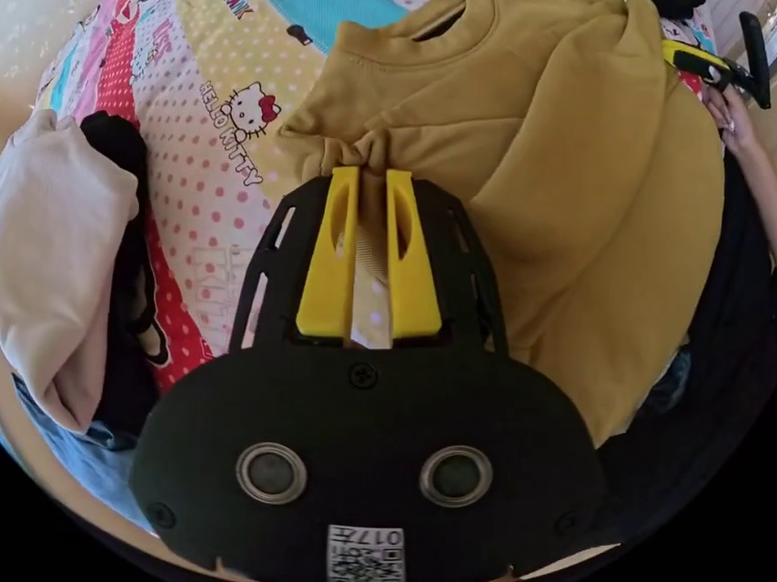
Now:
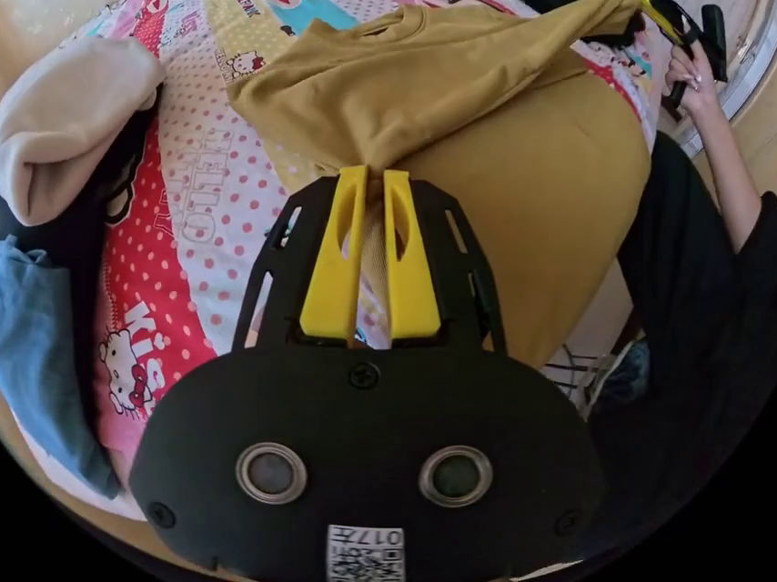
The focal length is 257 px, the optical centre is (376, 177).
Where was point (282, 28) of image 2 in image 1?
[290, 31]
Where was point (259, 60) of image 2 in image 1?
[270, 102]
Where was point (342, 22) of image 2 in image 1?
[379, 11]
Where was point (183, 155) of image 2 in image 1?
[206, 287]
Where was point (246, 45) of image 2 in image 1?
[242, 70]
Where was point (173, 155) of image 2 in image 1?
[193, 285]
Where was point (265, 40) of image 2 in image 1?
[269, 58]
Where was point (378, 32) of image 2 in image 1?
[440, 30]
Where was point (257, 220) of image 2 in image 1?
hidden
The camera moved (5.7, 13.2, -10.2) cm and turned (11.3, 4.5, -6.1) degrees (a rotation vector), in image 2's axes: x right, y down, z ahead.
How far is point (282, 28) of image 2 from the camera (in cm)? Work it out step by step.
Same point in image 1: (290, 31)
Lens distortion: too large to triangulate
Depth by eye ~ 38.4 cm
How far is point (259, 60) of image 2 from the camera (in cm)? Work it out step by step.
Same point in image 1: (270, 102)
Lens distortion: too large to triangulate
Depth by eye ~ 33.0 cm
